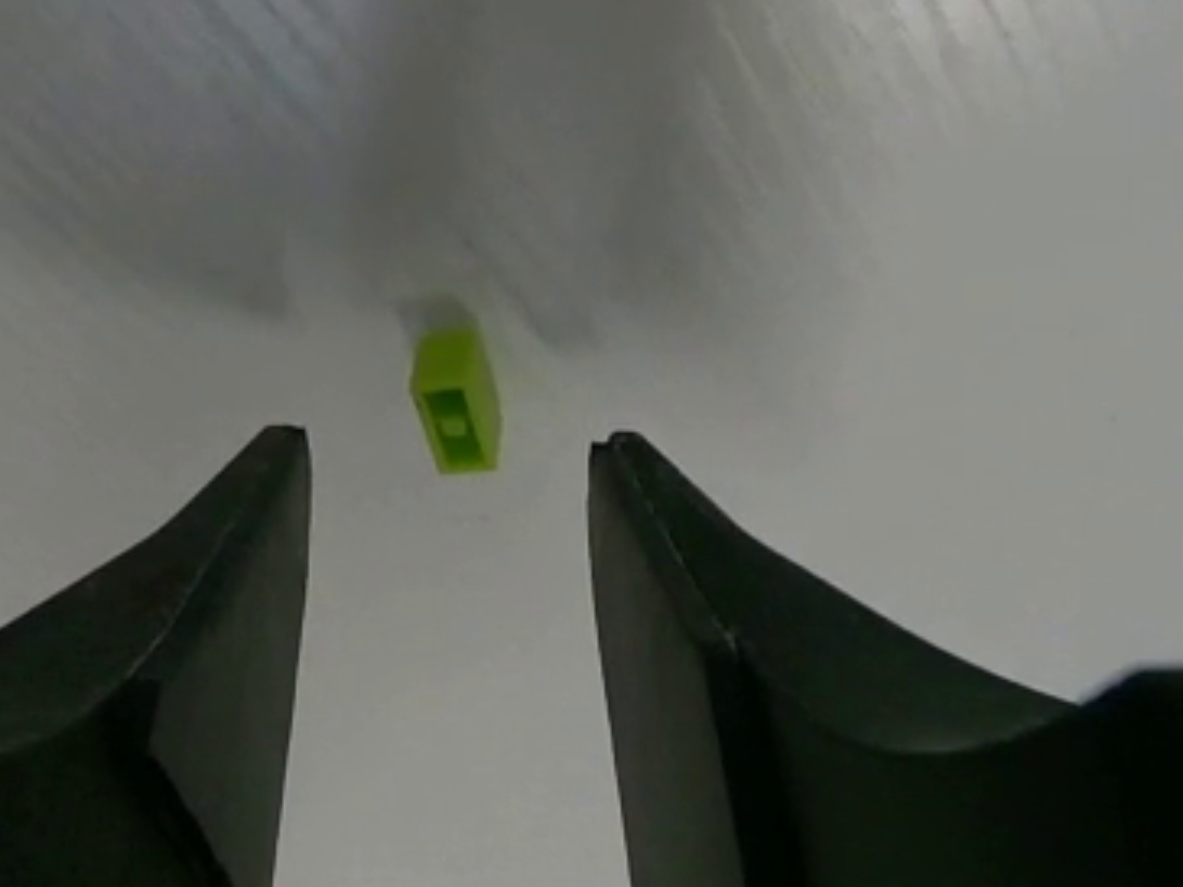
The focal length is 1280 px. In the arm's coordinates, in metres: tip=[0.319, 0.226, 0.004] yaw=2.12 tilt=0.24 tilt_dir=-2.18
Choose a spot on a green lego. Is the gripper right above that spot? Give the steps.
Green lego: at (450, 381)
Spot straight below the gripper: (456, 378)
Error right in the picture: about -0.001 m
Error up in the picture: about 0.001 m
Picture right, in the arm's axes = (cos(yaw), sin(yaw)) = (cos(2.12), sin(2.12)) = (-0.522, 0.853)
Picture up, in the arm's axes = (-sin(yaw), cos(yaw)) = (-0.853, -0.522)
Move = error right * picture right + error up * picture up = -0.001 * (-0.522, 0.853) + 0.001 * (-0.853, -0.522) = (0.000, -0.001) m
Goal = tip + move = (0.319, 0.226) + (0.000, -0.001) = (0.319, 0.225) m
Distance to move = sqrt(0.000^2 + (-0.001)^2) = 0.001 m
Lined up (within 0.02 m)? 0.001 < 0.02, so yes
